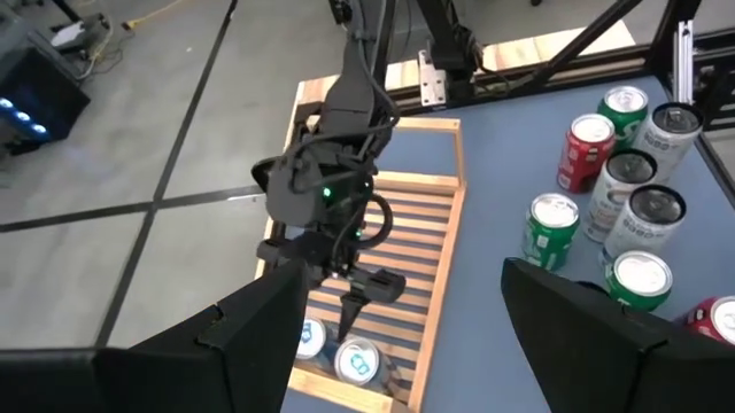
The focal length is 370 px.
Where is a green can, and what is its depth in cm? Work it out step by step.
Pixel: (552, 216)
Endpoints: (526, 222), (572, 238)
Span in the image = √((572 - 526)² + (238 - 222)²) = 49 px
True span ≈ 6.0 cm
Distance = focal length · true span / span in the image = 370 · 6.0 / 49 = 45.3 cm
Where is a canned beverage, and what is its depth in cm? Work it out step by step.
Pixel: (590, 135)
Endpoints: (566, 188), (602, 116)
Span in the image = √((602 - 566)² + (188 - 116)²) = 80 px
True span ≈ 12.4 cm
Distance = focal length · true span / span in the image = 370 · 12.4 / 80 = 57.4 cm
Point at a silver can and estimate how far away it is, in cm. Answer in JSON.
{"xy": [670, 130], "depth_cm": 46.4}
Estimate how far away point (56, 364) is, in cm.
3.5
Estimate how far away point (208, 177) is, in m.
2.10
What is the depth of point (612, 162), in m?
0.46
